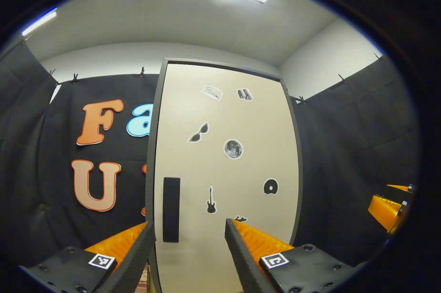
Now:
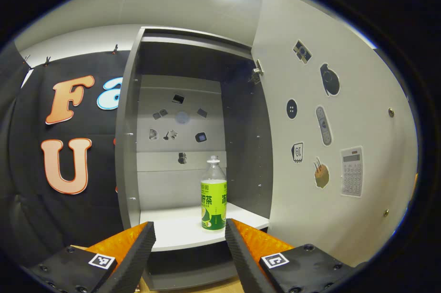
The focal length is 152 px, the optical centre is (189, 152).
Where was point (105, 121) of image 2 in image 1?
[135, 147]
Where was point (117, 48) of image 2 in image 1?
[143, 71]
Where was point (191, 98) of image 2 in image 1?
hidden
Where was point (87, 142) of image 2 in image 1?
[117, 167]
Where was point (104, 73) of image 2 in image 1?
[133, 99]
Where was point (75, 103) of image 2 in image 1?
[105, 127]
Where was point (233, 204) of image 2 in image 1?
hidden
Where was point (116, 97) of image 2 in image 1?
[145, 125]
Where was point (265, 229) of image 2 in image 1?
hidden
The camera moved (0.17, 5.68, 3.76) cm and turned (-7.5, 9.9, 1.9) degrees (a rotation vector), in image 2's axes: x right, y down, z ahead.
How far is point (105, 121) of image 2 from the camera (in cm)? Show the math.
In image 1: (135, 147)
Lens distortion: too large to triangulate
Estimated depth ≈ 62.3 cm
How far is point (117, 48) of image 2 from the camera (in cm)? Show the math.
In image 1: (143, 71)
Lens distortion: too large to triangulate
Estimated depth ≈ 66.8 cm
